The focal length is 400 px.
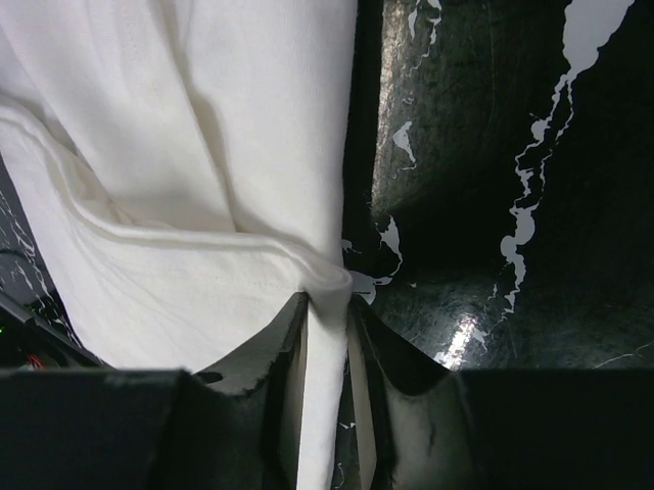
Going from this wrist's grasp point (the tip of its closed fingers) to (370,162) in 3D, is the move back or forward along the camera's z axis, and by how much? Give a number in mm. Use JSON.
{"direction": "back", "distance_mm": 25}

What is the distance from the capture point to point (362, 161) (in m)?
0.13

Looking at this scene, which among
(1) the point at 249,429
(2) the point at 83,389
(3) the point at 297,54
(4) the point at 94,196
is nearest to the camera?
(2) the point at 83,389

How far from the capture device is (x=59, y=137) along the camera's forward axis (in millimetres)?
194

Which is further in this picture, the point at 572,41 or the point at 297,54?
the point at 297,54

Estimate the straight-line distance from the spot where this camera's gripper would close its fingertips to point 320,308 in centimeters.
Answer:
0.4

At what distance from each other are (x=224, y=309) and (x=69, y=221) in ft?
0.34

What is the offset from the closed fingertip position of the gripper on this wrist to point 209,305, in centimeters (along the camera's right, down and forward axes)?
(-5.5, 0.7, 3.9)

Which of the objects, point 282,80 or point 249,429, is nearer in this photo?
point 249,429

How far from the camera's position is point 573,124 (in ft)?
0.30

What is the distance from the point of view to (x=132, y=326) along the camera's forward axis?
252 mm

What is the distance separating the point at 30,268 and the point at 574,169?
16.72 inches

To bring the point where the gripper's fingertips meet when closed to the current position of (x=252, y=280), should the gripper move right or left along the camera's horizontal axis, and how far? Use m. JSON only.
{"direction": "left", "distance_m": 0.030}

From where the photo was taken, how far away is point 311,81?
11.0 centimetres

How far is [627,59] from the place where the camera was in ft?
0.27

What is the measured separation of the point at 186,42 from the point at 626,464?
14.1 centimetres

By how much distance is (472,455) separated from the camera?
0.04 meters

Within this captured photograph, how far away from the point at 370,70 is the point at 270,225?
6.4 centimetres

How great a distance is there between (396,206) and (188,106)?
77 millimetres

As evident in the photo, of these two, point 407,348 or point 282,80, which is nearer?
point 407,348

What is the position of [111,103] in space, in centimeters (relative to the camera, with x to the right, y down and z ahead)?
(-8.5, -5.6, 15.3)

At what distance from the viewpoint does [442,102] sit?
0.10m

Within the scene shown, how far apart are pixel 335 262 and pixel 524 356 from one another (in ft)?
0.23

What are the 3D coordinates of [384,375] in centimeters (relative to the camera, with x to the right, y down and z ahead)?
(1.0, 2.4, 7.7)

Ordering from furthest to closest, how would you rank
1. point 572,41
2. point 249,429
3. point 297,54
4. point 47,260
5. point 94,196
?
point 47,260, point 94,196, point 297,54, point 572,41, point 249,429

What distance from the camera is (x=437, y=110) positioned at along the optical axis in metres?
0.11

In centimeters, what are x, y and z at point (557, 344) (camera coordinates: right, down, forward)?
(7.0, 2.9, 12.3)
